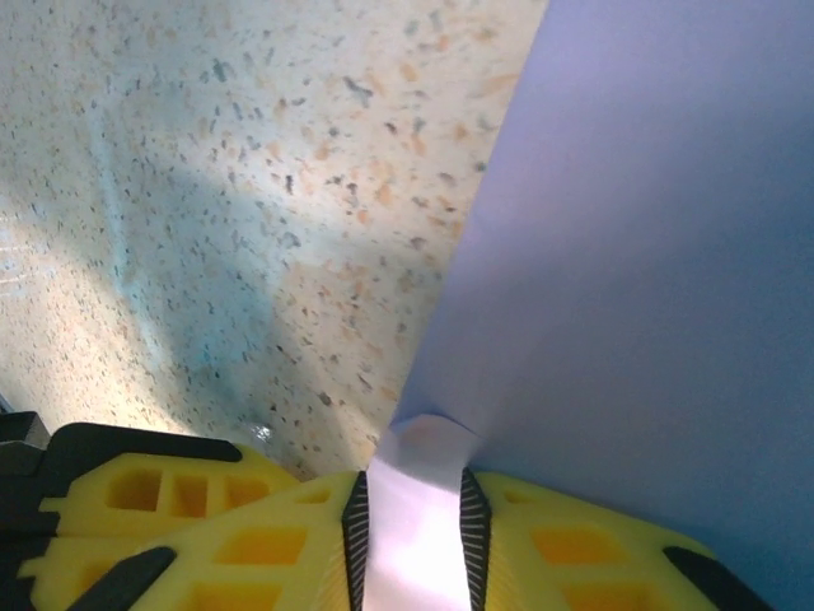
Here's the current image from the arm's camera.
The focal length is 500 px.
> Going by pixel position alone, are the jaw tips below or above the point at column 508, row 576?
above
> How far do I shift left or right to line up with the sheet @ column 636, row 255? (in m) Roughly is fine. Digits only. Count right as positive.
0.03
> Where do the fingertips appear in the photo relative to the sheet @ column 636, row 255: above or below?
below
